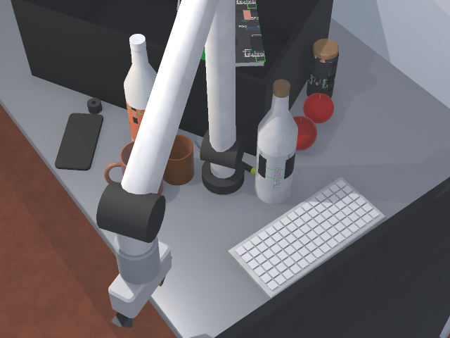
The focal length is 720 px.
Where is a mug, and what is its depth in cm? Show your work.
Position in the image: (181, 167)
Opposite edges: (175, 184), (189, 139)
Apparent size = √((189 − 175)² + (184 − 139)²) = 47 px
True size ≈ 9.9 cm
Distance from the camera = focal length × true size / apparent size = 720 × 9.9 / 47 = 151.7 cm
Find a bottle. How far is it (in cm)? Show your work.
Position in the image: (276, 148)
Opposite edges: (257, 139), (296, 143)
Apparent size = √((296 − 257)² + (143 − 139)²) = 39 px
True size ≈ 7.3 cm
Distance from the camera = focal length × true size / apparent size = 720 × 7.3 / 39 = 134.8 cm
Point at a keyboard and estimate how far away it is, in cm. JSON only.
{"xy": [306, 236], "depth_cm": 139.9}
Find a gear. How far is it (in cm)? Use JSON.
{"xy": [94, 105], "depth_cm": 161.4}
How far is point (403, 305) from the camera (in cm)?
165.9
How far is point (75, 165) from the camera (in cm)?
152.4
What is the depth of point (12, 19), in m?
1.842
